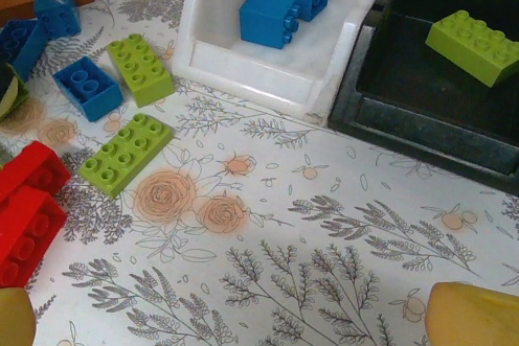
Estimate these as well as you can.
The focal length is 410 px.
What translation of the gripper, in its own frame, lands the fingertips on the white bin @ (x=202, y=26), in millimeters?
left by 16 millimeters; up by 28 millimeters; forward by 239 millimeters
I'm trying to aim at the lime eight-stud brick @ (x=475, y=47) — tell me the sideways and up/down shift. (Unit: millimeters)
right by 188 millimeters; up by 14 millimeters
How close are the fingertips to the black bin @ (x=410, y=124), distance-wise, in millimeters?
about 191 millimeters
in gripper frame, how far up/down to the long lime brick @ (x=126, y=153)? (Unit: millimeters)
down by 47 millimeters
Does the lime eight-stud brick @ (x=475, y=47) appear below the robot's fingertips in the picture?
no
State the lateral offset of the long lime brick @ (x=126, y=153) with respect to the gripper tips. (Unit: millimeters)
left by 67 millimeters
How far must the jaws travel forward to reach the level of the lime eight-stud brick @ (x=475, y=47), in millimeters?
about 236 millimeters
